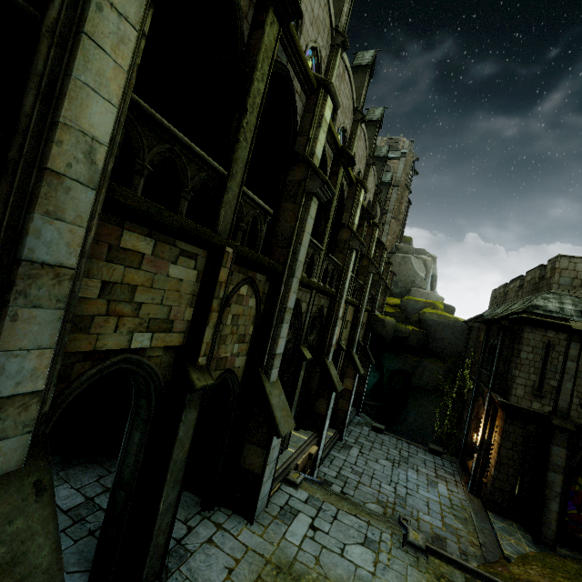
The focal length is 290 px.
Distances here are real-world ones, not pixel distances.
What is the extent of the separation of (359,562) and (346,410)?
11.6 metres

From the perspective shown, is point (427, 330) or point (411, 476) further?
point (427, 330)

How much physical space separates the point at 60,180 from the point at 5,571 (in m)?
3.64

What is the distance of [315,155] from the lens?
8.43 m

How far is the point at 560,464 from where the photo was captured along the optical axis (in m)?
12.6

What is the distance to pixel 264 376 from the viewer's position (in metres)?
7.97

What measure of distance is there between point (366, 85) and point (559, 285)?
18210mm

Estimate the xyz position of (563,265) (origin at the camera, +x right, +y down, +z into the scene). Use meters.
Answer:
(14.04, -1.29, 15.00)

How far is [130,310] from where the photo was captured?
14.3 feet

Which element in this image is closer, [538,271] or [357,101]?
[538,271]

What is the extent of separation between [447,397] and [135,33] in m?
28.6

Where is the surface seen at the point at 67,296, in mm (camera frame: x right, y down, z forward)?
(-2381, 63, 3104)

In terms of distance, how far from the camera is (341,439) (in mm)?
18391

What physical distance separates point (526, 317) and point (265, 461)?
549 inches

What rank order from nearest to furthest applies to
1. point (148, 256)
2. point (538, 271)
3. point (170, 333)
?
1. point (148, 256)
2. point (170, 333)
3. point (538, 271)

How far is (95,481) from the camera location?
7.75 metres

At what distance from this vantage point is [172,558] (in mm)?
6152

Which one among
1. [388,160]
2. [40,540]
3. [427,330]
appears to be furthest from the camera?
[388,160]

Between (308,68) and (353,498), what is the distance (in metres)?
16.3

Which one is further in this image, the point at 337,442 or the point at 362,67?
the point at 362,67

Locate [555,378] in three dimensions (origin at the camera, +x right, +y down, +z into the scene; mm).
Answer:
(12241, 4066, 13484)

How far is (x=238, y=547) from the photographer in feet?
22.2

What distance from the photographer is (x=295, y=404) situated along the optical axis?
11.0 meters
